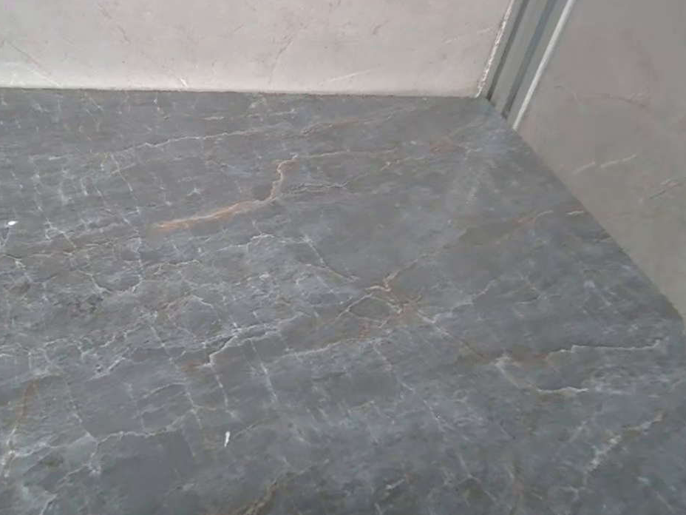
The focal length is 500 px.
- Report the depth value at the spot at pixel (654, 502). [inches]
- 8.6 inches
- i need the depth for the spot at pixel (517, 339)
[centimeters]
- 27.0 centimeters
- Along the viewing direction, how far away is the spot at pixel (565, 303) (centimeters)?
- 29.8 centimeters
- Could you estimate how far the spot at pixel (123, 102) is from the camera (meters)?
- 0.368 meters
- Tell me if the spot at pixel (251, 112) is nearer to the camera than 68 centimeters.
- Yes
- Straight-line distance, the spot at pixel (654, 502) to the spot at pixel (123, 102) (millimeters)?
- 390 millimeters
